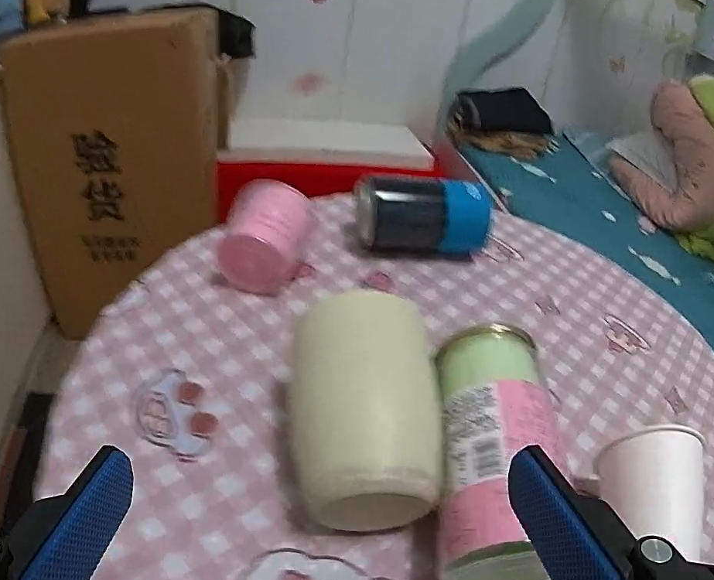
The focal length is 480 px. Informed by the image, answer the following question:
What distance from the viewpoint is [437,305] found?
378mm

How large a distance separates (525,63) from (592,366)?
5.323 feet

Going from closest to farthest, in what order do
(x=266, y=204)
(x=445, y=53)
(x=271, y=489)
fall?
(x=271, y=489), (x=266, y=204), (x=445, y=53)

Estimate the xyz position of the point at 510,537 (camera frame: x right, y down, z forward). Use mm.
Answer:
(64, 97, 165)

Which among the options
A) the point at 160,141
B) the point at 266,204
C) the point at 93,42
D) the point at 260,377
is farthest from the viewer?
the point at 160,141

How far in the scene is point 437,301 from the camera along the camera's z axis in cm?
38.0

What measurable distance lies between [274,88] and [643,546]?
1693 mm

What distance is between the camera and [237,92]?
152.7 centimetres

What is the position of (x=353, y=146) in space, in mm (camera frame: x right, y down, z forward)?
(-8, -456, 1467)

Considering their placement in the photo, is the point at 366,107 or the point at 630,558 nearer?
the point at 630,558

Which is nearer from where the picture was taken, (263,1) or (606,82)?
(263,1)

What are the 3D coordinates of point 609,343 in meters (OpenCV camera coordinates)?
(0.219, 0.043, 0.369)

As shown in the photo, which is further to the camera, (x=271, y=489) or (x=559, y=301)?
(x=559, y=301)

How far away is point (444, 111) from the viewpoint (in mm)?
1650

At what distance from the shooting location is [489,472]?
0.190 meters

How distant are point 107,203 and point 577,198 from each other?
130.5 cm

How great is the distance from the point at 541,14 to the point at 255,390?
1.756m

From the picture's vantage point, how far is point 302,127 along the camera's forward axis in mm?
1551

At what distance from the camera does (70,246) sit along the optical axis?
100.4 cm

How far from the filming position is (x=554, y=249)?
1.572ft

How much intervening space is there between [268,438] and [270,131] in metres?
1.391

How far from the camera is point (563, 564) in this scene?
78 millimetres

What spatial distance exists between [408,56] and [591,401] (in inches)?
60.31
